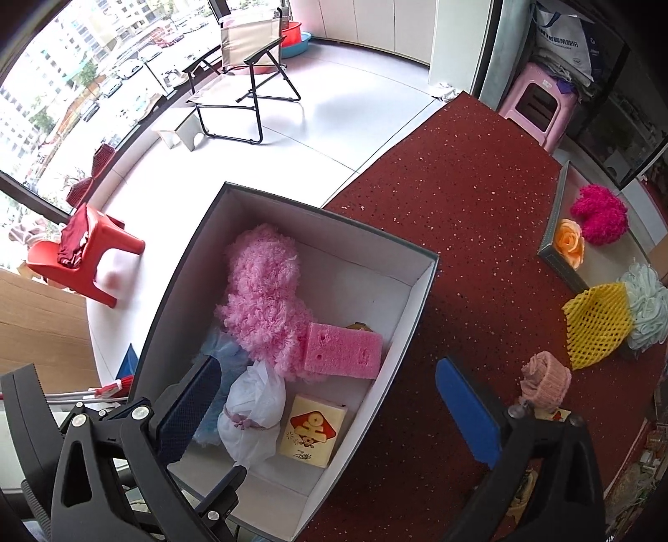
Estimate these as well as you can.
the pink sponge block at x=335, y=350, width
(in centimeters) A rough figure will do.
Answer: Edge to edge, the pink sponge block at x=335, y=350 spans 4 centimeters.
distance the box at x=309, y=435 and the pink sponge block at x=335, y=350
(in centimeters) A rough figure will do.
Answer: The distance from the box at x=309, y=435 to the pink sponge block at x=335, y=350 is 9 centimeters.
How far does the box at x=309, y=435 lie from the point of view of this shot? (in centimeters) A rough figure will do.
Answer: Relative to the camera, the box at x=309, y=435 sits at a depth of 22 centimeters.
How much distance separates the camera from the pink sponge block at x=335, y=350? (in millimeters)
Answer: The pink sponge block at x=335, y=350 is at a depth of 216 millimeters.
